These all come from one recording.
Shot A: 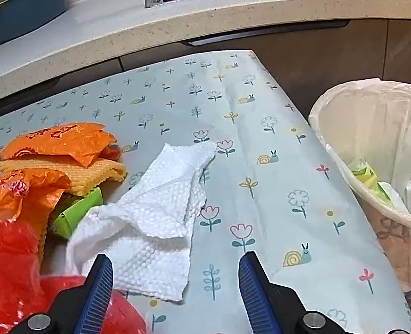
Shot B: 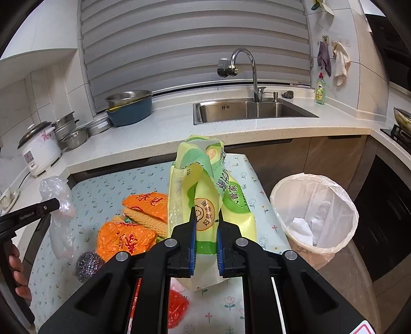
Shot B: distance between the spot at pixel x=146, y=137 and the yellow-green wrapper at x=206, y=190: 0.516 m
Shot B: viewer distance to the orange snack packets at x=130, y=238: 0.223 m
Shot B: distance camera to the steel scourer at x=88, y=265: 0.189 m
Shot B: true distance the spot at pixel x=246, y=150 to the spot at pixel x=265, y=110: 0.514 m
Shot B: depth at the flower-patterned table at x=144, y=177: 0.463 m
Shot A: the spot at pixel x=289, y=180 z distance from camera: 0.240 m
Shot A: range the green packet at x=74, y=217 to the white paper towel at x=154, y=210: 0.061 m
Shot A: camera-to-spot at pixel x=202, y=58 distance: 0.449 m
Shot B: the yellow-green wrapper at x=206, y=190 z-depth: 0.107 m
